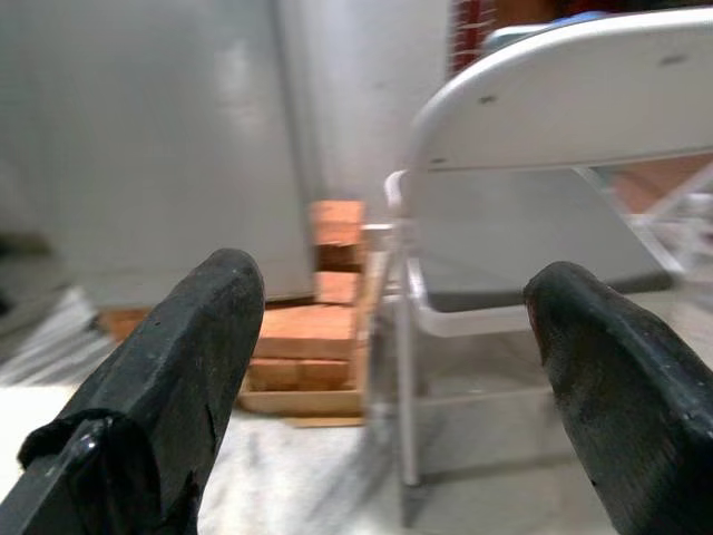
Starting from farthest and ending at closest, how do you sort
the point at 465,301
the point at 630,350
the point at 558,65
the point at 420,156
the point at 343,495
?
the point at 343,495 > the point at 465,301 > the point at 420,156 > the point at 558,65 > the point at 630,350

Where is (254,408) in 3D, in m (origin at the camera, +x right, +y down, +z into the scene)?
(-0.200, 0.288, 0.868)

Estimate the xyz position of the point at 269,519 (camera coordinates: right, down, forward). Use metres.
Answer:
(-0.146, 0.429, 0.735)

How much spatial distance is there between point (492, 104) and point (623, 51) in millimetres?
97

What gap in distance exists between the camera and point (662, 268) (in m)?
0.559

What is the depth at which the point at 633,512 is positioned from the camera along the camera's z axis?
6.8 cm

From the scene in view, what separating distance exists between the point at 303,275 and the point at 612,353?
0.754m

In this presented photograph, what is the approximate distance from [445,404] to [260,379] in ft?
1.171

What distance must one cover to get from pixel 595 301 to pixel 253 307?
0.216ft

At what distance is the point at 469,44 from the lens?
34.74 inches

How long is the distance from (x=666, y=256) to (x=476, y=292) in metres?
0.256

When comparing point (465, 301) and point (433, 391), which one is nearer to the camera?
point (465, 301)

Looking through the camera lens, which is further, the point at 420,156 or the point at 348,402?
the point at 348,402

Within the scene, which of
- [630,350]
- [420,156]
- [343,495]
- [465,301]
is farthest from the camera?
[343,495]

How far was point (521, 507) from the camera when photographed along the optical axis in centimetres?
74.3

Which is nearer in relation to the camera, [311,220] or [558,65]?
[558,65]

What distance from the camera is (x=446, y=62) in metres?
0.926

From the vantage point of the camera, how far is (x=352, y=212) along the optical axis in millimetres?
1074

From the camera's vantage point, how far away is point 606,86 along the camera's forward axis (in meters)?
0.363

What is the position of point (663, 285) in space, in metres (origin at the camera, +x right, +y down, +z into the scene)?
(0.371, 0.032, 0.543)

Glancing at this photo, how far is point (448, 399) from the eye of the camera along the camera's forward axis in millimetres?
861

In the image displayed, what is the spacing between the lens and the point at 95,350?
1.037 meters

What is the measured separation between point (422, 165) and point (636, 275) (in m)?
0.324
